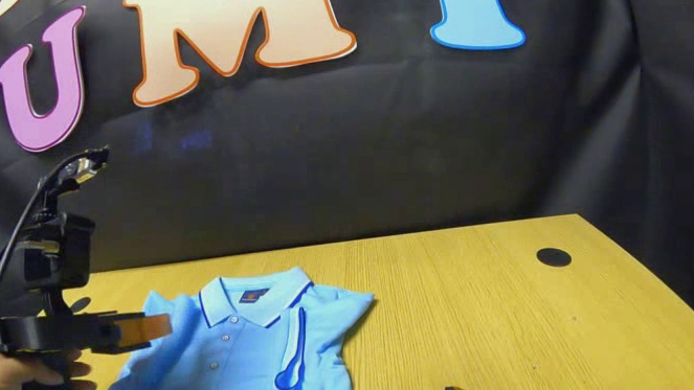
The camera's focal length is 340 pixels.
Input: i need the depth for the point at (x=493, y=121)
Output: 50.8 cm.
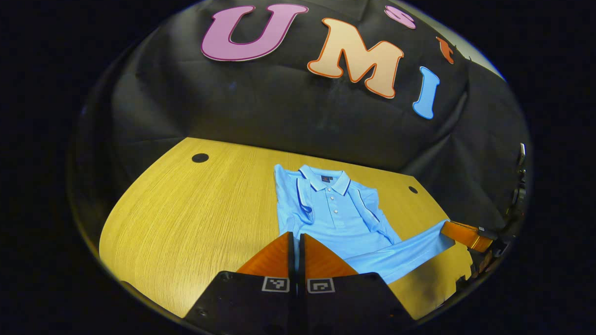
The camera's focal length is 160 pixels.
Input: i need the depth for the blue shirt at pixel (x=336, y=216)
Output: 33.2 cm.
